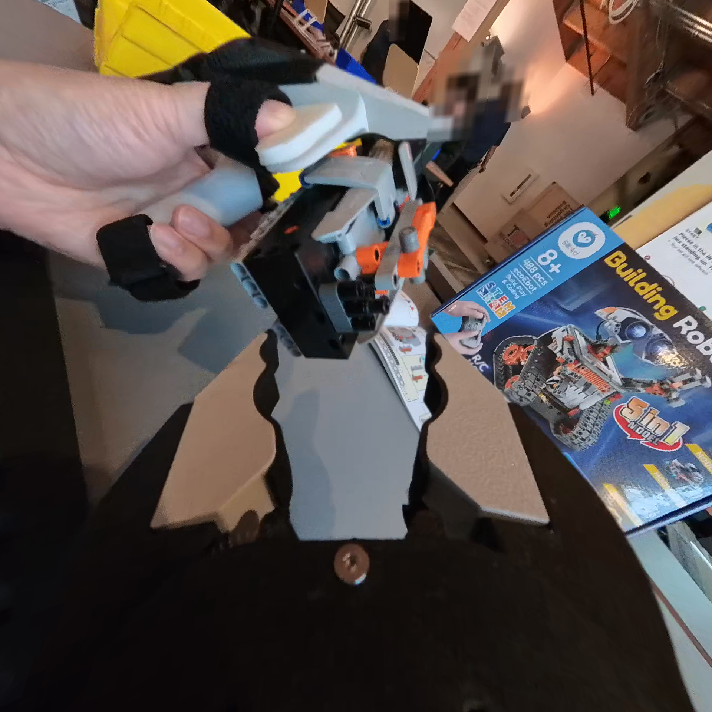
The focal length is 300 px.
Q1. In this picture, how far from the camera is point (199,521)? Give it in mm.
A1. approx. 61 mm

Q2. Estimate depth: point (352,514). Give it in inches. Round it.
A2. approx. 8 in

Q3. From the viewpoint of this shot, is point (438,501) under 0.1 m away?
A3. yes

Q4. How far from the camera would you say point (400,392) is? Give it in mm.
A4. approx. 297 mm

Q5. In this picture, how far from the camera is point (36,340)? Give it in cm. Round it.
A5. approx. 13 cm

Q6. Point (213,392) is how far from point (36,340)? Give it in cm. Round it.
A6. approx. 11 cm

